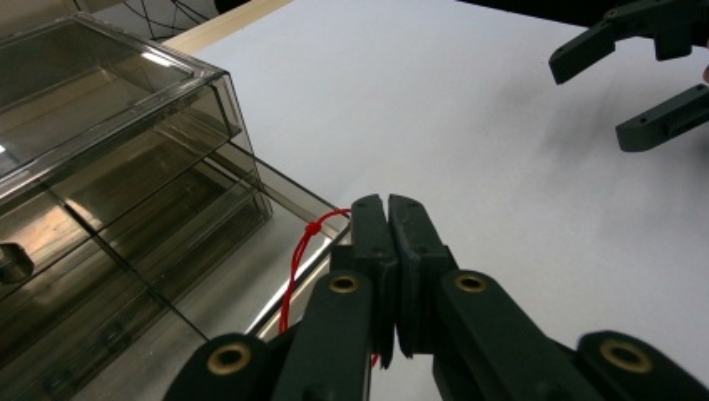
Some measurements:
Q1. distance camera the spot at pixel (156, 97)
A1. about 14.4 centimeters

Q2. What distance is the spot at pixel (606, 288) from the camera at?
A2. about 19.9 centimeters

Q3. By how much does the camera's distance to the spot at pixel (67, 77) exceed its distance to the spot at pixel (116, 293)?
A3. about 4.2 centimeters

Q4. Depth reading at the spot at pixel (56, 177)?
A4. about 12.1 centimeters

Q5. Work out how far the spot at pixel (77, 164) is from the camera's viewpoint.
A5. about 12.5 centimeters

Q6. Say the depth of the spot at pixel (333, 86).
A6. about 34.1 centimeters

Q7. What's the as-the-crow-flies distance from the spot at pixel (56, 177) to the spot at pixel (77, 164)?
A7. about 0.8 centimeters

Q8. How far is the spot at pixel (156, 97) from the spot at pixel (116, 293)?
A8. about 9.1 centimeters

